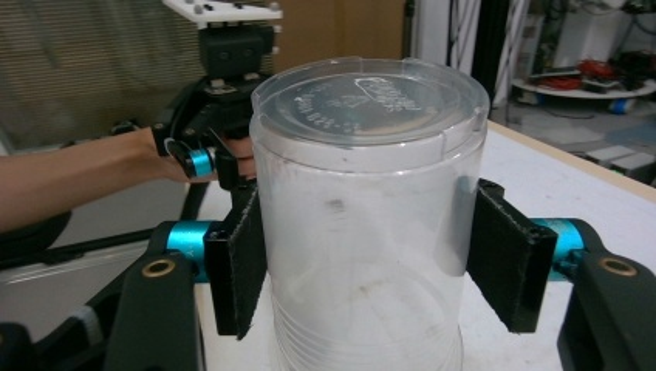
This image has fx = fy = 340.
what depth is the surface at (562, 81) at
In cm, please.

about 252.2 cm

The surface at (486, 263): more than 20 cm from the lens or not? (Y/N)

N

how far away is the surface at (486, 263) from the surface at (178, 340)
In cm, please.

about 6.9 cm

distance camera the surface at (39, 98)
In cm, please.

about 175.0 cm

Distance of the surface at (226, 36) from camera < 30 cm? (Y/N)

Y

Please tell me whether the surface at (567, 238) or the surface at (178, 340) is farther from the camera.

the surface at (567, 238)

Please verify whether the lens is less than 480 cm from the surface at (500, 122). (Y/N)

Y

